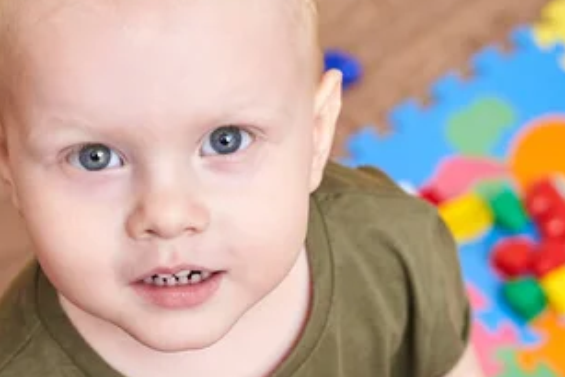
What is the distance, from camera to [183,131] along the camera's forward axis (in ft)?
1.68

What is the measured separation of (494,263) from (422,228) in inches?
24.5

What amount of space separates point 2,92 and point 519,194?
2.95ft

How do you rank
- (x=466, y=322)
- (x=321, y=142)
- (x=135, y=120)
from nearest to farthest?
(x=135, y=120), (x=321, y=142), (x=466, y=322)

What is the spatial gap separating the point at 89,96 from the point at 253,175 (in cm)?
8

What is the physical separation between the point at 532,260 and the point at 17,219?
1.90 ft

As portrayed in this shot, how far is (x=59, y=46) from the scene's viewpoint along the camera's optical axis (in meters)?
0.50

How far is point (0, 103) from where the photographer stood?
547mm

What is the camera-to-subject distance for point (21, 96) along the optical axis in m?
0.53

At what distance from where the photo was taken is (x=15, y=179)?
56 centimetres

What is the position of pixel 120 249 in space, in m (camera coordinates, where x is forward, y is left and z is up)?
(0.53, 0.07, -0.03)

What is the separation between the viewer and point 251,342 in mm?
656

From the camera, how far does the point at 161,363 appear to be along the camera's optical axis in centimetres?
64

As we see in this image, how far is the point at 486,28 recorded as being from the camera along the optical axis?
4.90ft

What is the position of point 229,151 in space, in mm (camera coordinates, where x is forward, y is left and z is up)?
(533, 23, 16)

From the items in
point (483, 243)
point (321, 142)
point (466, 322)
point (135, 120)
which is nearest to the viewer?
point (135, 120)

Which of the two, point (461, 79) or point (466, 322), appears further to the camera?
point (461, 79)

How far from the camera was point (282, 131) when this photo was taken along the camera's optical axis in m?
0.55

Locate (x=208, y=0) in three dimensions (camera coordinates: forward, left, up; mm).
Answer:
(503, 30, 77)

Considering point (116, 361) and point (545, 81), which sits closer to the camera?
point (116, 361)

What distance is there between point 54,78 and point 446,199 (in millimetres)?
884

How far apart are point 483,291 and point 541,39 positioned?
357 mm
